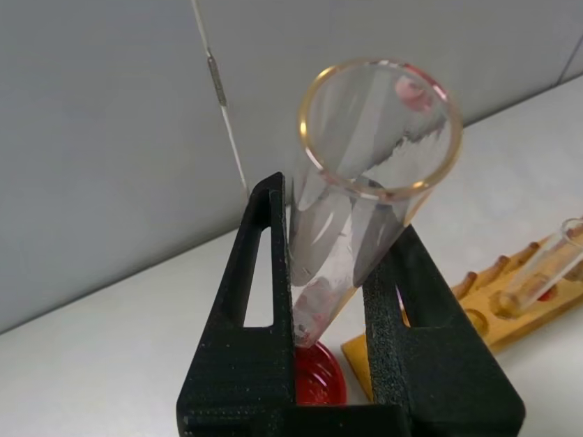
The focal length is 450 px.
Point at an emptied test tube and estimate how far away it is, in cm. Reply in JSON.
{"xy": [571, 242], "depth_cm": 33.2}
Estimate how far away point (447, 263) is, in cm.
42.6
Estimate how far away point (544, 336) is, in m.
0.382
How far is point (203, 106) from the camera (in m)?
0.342
